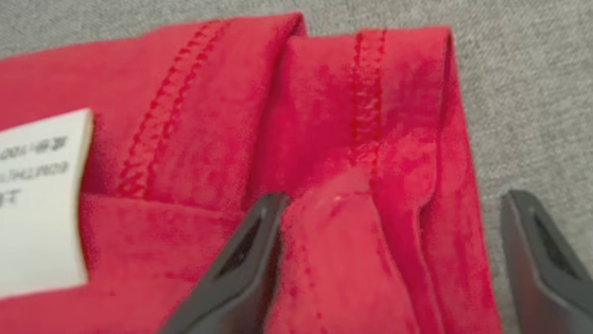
Please estimate how far point (217, 112) lies from point (468, 111). Use cm. Reply in plain English.
=> The distance from point (217, 112) to point (468, 111) is 4.8 cm.
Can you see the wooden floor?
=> no
What distance separates the white care label from the camera, in cm? Reply in plain English. Answer "unknown" if you can't see it.
=> The white care label lies at roughly 9.4 cm from the camera.
Between point (169, 331) and point (69, 296), how far is it, in cm? Reply in plain English.
=> The real-world distance between point (69, 296) and point (169, 331) is approximately 2.5 cm.
